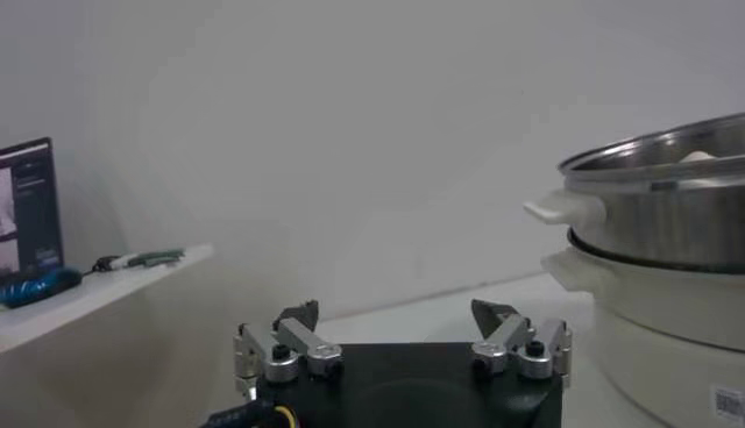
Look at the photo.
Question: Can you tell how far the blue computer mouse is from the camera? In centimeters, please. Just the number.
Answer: 44.7

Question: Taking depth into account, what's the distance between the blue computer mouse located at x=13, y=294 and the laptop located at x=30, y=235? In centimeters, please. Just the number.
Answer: 28.0

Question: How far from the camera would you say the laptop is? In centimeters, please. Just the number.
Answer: 65.9

